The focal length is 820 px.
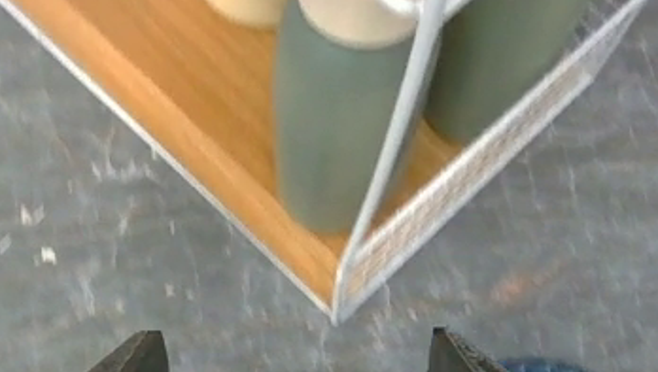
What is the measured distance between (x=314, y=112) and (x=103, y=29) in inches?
7.29

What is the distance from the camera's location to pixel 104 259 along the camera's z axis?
0.40m

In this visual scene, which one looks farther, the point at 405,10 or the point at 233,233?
the point at 233,233

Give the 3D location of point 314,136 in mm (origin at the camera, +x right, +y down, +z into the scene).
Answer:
(-6, -18, 320)

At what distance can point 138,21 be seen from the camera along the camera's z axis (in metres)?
0.45

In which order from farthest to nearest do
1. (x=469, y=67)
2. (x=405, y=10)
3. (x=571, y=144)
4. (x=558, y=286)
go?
1. (x=571, y=144)
2. (x=558, y=286)
3. (x=469, y=67)
4. (x=405, y=10)

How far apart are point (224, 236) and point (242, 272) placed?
21mm

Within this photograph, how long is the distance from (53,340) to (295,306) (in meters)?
0.12

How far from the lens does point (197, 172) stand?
0.42 metres

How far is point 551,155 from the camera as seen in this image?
0.44 metres

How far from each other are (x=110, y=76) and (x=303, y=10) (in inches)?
7.28

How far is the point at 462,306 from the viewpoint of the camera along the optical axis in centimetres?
40.1

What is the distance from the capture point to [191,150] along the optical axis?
1.374ft

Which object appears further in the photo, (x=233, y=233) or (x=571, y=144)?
(x=571, y=144)

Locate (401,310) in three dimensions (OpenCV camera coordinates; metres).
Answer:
(0.035, 0.062, 0.399)

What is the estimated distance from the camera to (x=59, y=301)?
0.39 metres

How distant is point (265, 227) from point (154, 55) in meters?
0.11

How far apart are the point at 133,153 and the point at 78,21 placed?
80 millimetres

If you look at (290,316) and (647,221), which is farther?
(647,221)

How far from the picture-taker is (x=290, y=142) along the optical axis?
0.34m

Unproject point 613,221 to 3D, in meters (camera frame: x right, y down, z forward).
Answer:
(0.146, 0.019, 0.423)

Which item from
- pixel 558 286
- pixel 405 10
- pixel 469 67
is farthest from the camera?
pixel 558 286

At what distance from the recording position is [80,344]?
0.39 m
